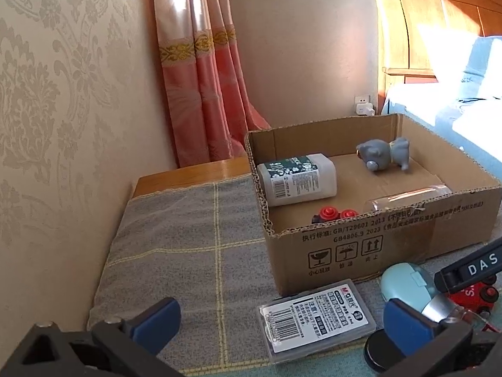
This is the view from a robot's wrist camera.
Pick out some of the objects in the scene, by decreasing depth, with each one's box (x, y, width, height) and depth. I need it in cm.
gray elephant toy: [356, 137, 53, 34], 40.2 cm
white bottle: [257, 153, 80, 54], 34.9 cm
red toy car: [311, 206, 48, 18], 31.3 cm
clear plastic case: [365, 184, 87, 28], 28.8 cm
light blue plastic object: [380, 263, 58, 50], 26.3 cm
clear plastic case: [258, 280, 118, 84], 24.4 cm
red toy car: [447, 275, 52, 44], 23.0 cm
black round lid: [364, 329, 41, 44], 22.2 cm

